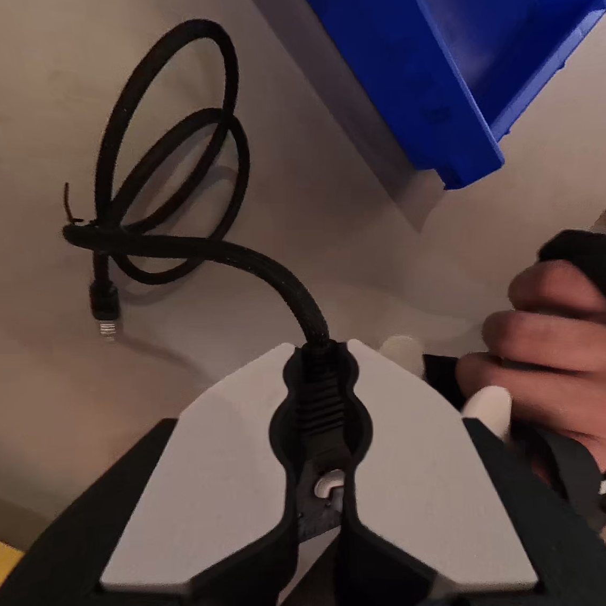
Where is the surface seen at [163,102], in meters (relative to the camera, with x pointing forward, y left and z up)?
(0.309, 0.088, 0.122)

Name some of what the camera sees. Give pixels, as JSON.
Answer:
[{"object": "blue bin", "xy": [451, 36]}, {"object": "black braided HDMI cable", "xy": [202, 249]}]

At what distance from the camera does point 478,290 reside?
0.431 m

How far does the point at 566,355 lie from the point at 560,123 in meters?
0.375

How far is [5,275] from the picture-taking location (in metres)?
0.280

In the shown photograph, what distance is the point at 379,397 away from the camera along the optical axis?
0.319 feet

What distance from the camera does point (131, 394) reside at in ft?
1.019

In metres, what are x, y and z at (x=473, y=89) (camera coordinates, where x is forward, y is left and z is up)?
(0.404, -0.149, 0.177)

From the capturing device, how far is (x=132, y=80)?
28.8 centimetres

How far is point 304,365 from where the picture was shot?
0.438 feet

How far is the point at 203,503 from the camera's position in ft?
0.231

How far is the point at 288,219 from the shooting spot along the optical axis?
0.348 meters
